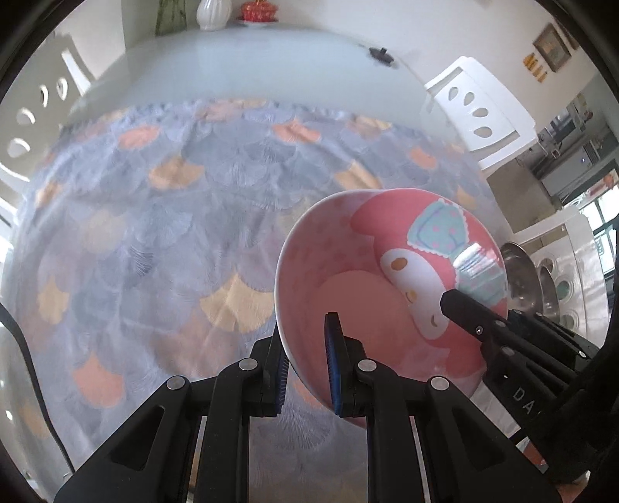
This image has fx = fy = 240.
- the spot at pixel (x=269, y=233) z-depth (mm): 192
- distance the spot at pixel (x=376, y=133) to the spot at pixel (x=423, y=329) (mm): 260
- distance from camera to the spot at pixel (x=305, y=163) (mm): 231
